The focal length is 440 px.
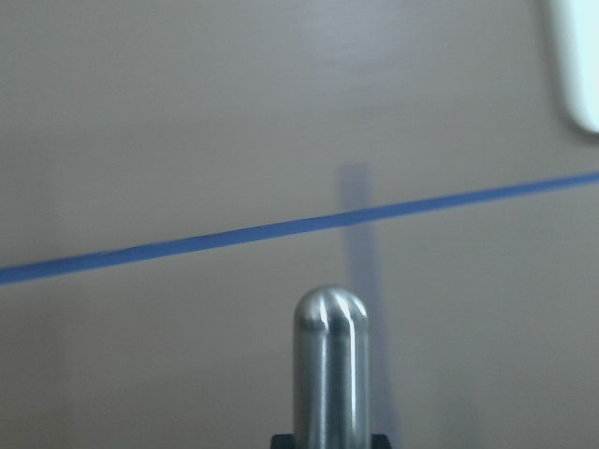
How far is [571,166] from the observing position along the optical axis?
0.363 m

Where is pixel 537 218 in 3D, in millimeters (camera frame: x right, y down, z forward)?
(192, -7, 350)

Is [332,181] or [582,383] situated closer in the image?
[332,181]

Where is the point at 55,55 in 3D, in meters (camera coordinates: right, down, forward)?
(-0.142, -0.100, 0.252)

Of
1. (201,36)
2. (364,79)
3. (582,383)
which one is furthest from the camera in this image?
(582,383)

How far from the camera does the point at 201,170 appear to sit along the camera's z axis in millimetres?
274

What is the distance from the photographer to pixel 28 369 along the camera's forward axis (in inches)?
9.47

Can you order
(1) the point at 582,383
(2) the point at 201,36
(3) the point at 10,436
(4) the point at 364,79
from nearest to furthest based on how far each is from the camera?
(3) the point at 10,436 < (2) the point at 201,36 < (4) the point at 364,79 < (1) the point at 582,383

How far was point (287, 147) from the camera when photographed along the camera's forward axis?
291 mm

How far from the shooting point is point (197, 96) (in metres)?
0.276

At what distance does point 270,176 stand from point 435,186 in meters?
0.126

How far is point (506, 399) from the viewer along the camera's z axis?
0.333 meters

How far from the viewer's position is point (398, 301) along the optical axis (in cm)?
30.9

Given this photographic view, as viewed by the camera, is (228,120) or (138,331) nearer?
(138,331)

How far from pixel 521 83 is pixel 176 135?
10.83 inches

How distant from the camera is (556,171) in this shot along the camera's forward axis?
35.8 centimetres

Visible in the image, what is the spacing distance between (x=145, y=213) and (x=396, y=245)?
0.170m

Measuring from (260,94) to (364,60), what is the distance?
82mm

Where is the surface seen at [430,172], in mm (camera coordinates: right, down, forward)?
(97, -40, 322)

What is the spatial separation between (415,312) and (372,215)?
0.077m

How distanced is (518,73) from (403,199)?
15.1 centimetres

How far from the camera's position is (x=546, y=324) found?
34.8 cm

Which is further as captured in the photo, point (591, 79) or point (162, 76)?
point (591, 79)
